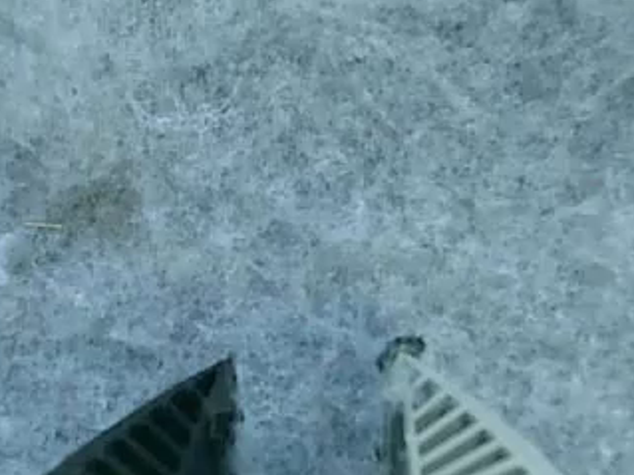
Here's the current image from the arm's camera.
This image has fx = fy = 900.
1. From where this photo was taken, how far away is the point at 346,0?
1) 3.0 in
2) 5.3 in
3) 1.7 in
2) 5.3 in
2. Using depth, how far is the point at 368,144 from the point at 408,277? Use inches.
0.8 in
3. The point at 150,422 or the point at 20,98, which one's closer?
1) the point at 150,422
2) the point at 20,98
1) the point at 150,422
4. The point at 408,277 — depth?
1) 1.2 in
2) 5.2 in
3) 2.0 in
4) 3.2 in
2) 5.2 in
5. Tell me how far into the scene the point at 440,203 sits, measured from the camera.
1) 3.6 in
2) 5.2 in
2) 5.2 in
6. how far away is the point at 368,144 from the camera in this shot
1) 3.5 in
2) 5.3 in
2) 5.3 in
7. How far do you reckon the point at 20,98 is from the point at 440,203?
1) 5.0 in
2) 2.7 in
2) 2.7 in
